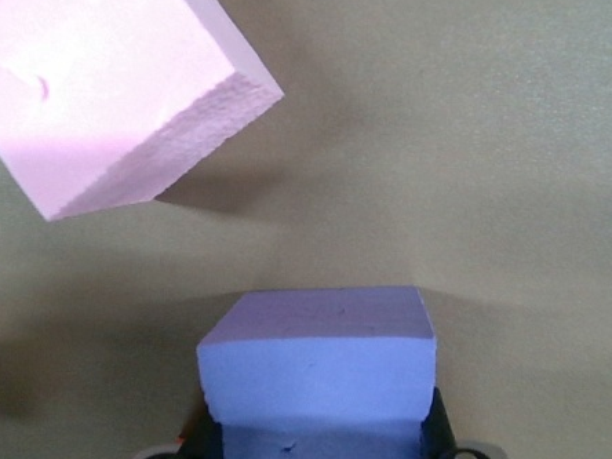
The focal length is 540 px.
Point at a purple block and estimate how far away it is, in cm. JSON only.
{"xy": [317, 375], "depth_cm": 12.7}
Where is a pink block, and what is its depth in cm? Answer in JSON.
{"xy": [72, 29], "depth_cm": 12.0}
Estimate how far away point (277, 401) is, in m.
0.128
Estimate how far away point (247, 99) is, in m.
0.151
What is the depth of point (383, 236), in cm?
18.4
